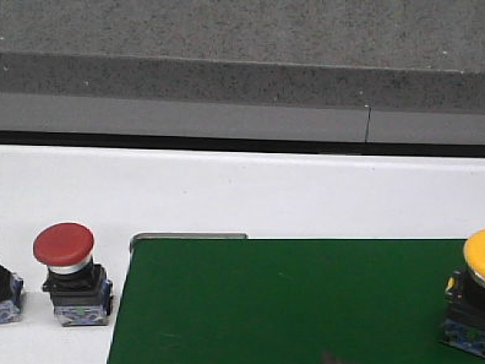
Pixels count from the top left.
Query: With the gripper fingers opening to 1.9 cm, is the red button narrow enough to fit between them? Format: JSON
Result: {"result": false}
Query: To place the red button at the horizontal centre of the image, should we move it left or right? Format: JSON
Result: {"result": "right"}
